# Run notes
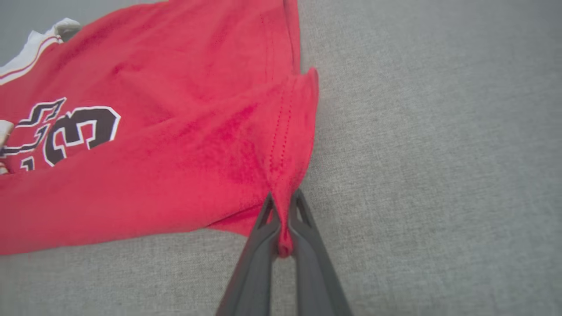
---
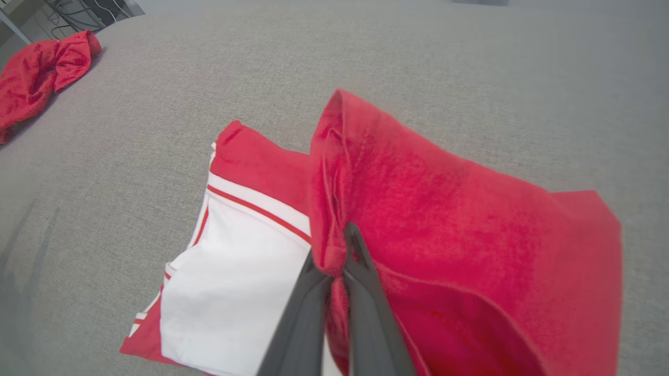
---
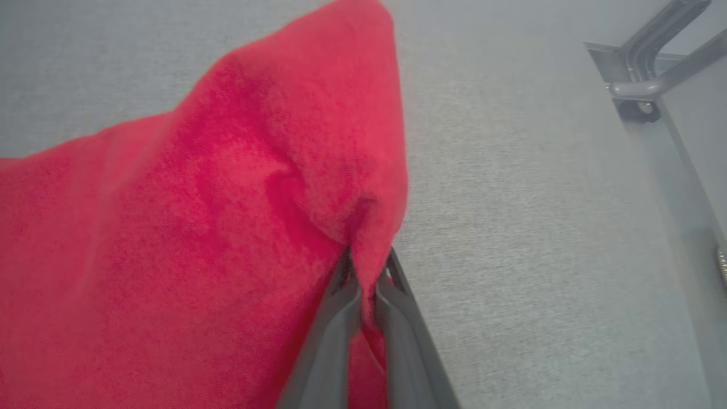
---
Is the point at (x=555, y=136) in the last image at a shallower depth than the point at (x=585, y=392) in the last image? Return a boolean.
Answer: False
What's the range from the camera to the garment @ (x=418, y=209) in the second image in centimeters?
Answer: 14.4
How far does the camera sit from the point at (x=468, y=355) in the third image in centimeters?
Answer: 15.1
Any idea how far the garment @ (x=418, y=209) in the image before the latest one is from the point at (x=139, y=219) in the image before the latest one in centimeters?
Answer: 21.9
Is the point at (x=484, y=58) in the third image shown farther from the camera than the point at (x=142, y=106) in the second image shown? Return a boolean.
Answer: False
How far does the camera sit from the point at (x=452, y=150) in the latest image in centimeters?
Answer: 18.7
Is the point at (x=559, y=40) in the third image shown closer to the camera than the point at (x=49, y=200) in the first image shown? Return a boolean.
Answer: False
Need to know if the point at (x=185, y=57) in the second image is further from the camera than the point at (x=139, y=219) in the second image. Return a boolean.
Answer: True
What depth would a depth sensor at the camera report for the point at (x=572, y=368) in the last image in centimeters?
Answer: 16.0
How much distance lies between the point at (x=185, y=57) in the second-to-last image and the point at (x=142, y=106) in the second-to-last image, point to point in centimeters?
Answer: 8.3
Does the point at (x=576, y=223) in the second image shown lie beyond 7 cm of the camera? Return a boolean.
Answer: True
